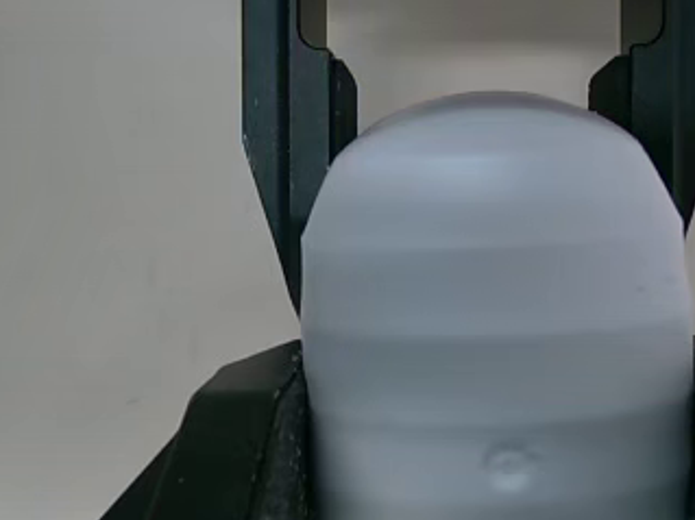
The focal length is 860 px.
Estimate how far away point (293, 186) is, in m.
0.120
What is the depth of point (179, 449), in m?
0.071
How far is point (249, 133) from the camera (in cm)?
12.2
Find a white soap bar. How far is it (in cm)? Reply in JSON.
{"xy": [500, 294], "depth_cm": 7.9}
